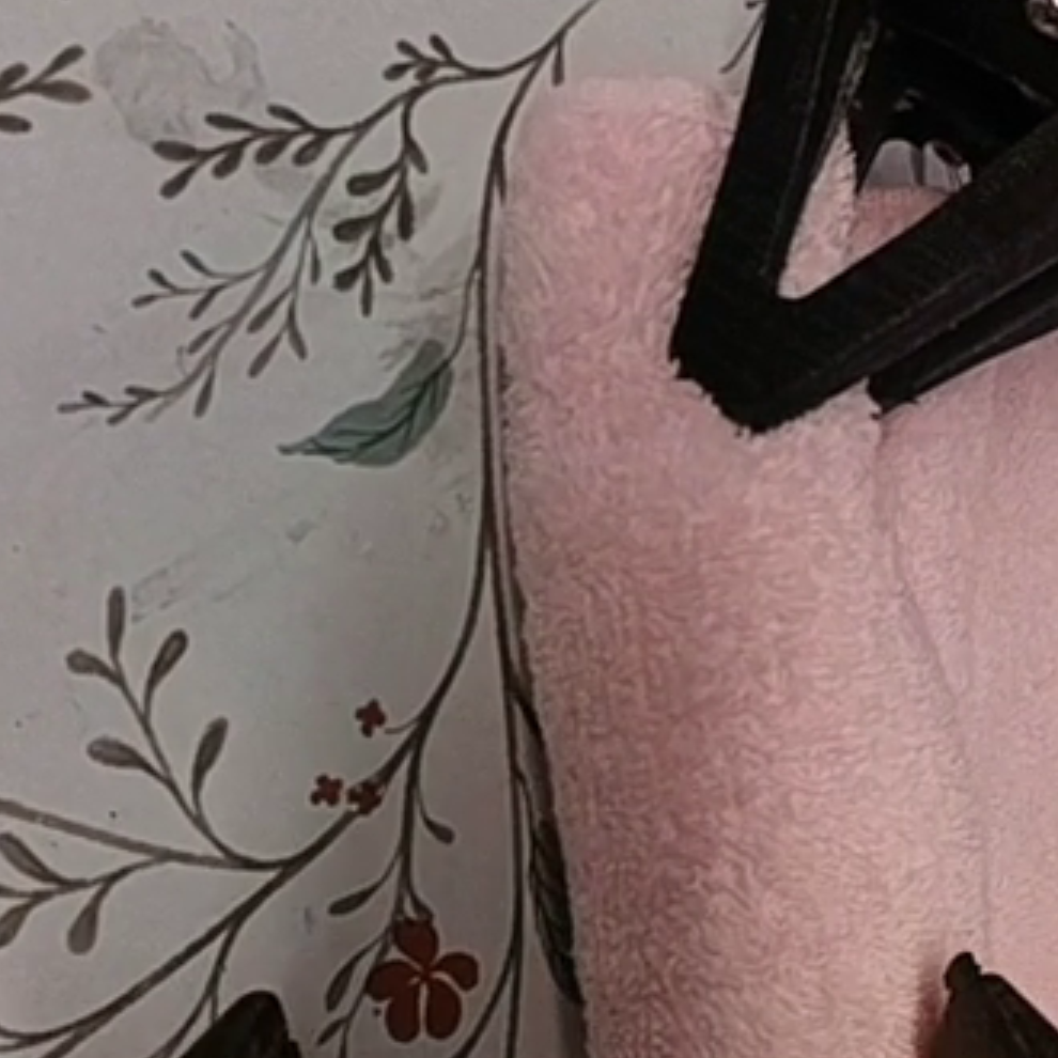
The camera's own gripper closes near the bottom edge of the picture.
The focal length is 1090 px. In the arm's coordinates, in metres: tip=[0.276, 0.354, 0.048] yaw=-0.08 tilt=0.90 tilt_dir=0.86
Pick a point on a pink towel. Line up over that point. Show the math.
Pink towel: at (883, 697)
Spot straight below the gripper: (430, 975)
Error right in the image ≈ 0.031 m
Error up in the image ≈ 0.033 m
Image right, in the arm's axes = (cos(yaw), sin(yaw)) = (cos(-0.08), sin(-0.08)) = (0.997, -0.080)
Image up, in the arm's axes = (-sin(yaw), cos(yaw)) = (0.080, 0.997)
Move = error right × image right + error up × image up = 0.031 × (0.997, -0.080) + 0.033 × (0.080, 0.997) = (0.034, 0.030) m
New position = tip + move = (0.276, 0.354) + (0.034, 0.030) = (0.310, 0.384) m
Distance to move = √(0.034² + 0.030²) = 0.045 m
Already lined up (within 0.02 m)? 0.045 ≥ 0.02, so no
